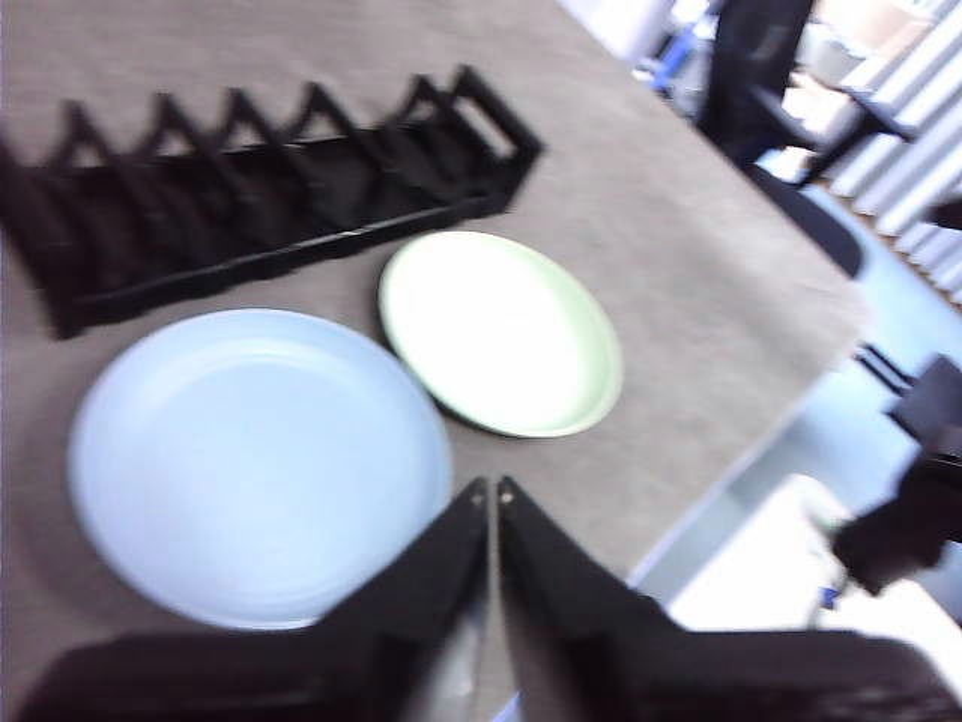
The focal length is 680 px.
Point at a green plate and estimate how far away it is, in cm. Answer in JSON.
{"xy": [508, 342], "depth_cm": 54.6}
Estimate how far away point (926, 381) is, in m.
1.544
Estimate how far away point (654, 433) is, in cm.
55.4
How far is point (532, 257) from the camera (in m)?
0.607
